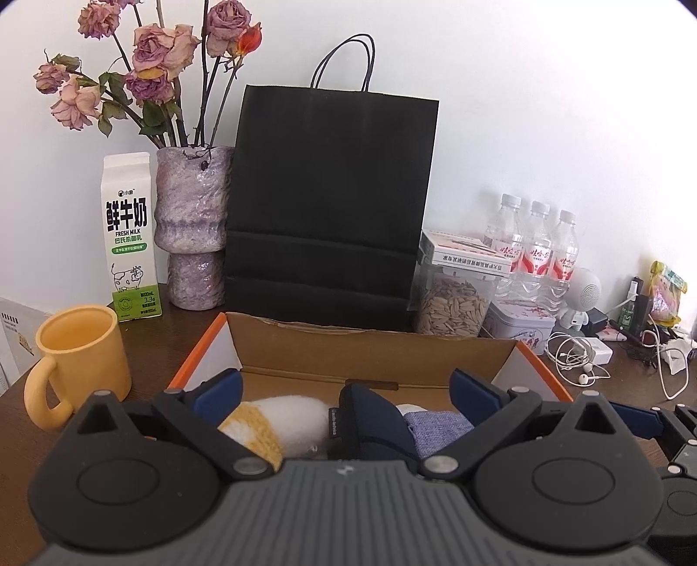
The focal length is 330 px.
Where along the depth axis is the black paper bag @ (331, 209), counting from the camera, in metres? around 0.397 metres
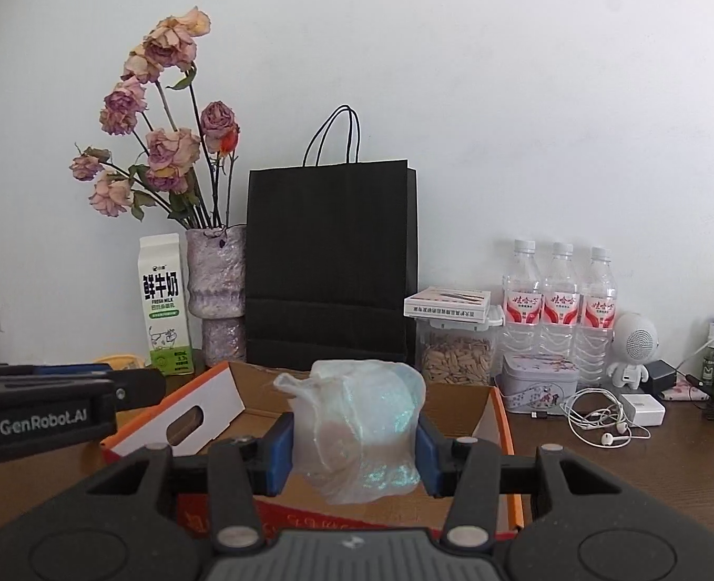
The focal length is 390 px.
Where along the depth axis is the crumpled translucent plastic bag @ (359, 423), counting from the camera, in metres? around 0.122 metres
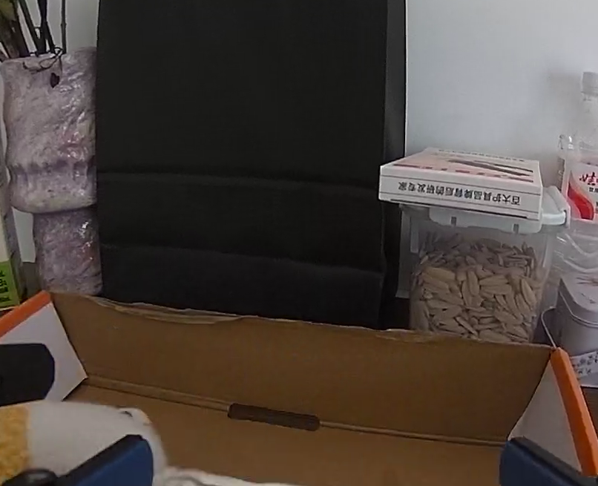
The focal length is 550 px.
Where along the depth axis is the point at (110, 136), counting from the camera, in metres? around 0.447 metres
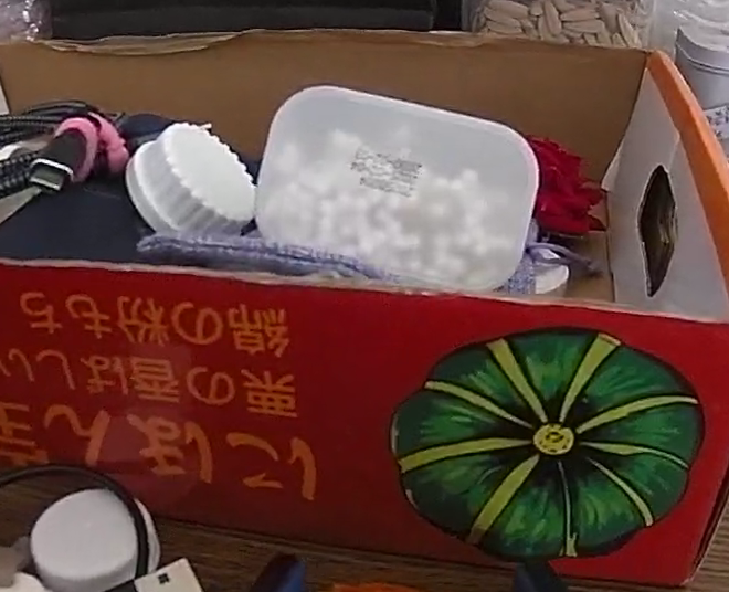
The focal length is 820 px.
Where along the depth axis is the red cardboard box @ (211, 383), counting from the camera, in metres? around 0.159 metres
